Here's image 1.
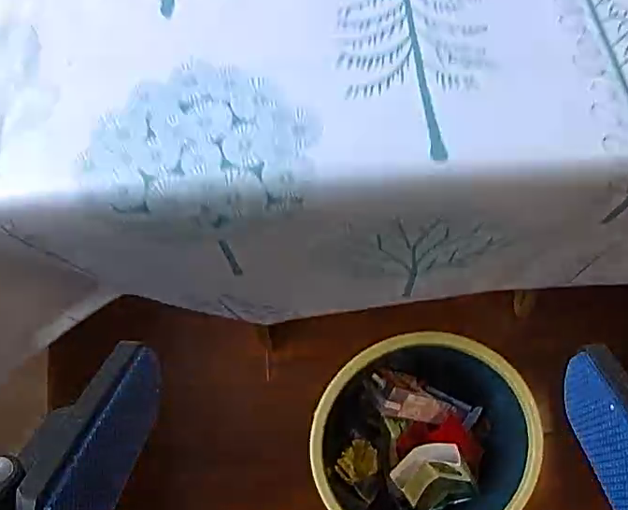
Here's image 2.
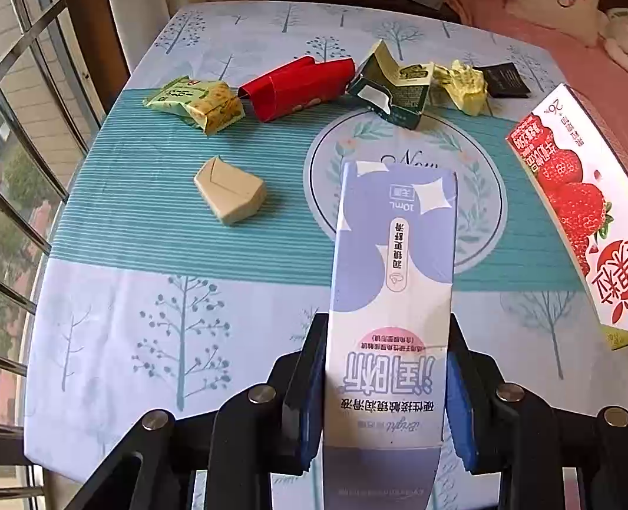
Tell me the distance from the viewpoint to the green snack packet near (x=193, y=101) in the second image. It's 0.34 m away.
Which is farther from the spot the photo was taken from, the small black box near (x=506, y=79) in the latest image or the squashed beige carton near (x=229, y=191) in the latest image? The small black box.
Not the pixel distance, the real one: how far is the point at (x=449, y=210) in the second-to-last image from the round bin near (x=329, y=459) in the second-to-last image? It's about 0.43 m.
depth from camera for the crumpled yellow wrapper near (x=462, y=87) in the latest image It's roughly 0.37 m from the lens.
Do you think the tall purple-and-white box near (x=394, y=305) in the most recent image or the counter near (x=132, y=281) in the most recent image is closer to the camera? The tall purple-and-white box.
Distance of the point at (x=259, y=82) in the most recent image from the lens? I'd estimate 0.36 m.
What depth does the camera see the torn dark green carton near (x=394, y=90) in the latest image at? Estimated at 0.38 m.
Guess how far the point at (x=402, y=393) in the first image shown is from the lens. 0.65 m, roughly.
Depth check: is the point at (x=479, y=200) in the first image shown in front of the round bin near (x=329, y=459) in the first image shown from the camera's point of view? yes
